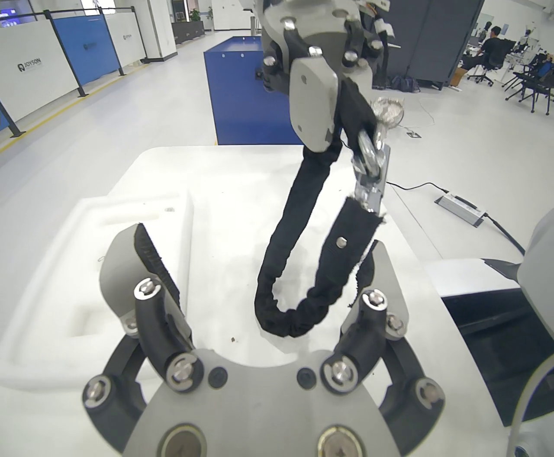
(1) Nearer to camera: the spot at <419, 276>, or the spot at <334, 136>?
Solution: spot at <334, 136>
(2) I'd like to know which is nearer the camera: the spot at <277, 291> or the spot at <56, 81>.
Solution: spot at <277, 291>
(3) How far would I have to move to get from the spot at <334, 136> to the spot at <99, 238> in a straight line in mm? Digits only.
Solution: 372
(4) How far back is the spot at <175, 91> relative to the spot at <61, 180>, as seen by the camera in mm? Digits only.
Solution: 1518
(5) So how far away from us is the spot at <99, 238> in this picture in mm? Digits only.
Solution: 323
